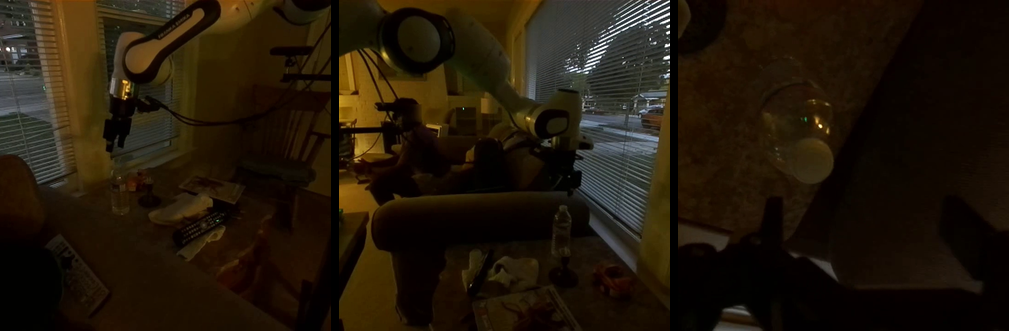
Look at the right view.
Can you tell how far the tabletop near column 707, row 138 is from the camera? about 383 millimetres
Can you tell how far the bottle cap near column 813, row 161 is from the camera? about 232 millimetres
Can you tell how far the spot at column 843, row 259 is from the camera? about 436 millimetres
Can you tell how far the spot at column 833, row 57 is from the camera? about 372 millimetres
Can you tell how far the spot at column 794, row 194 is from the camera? about 450 millimetres
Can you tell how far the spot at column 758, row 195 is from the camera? about 439 millimetres
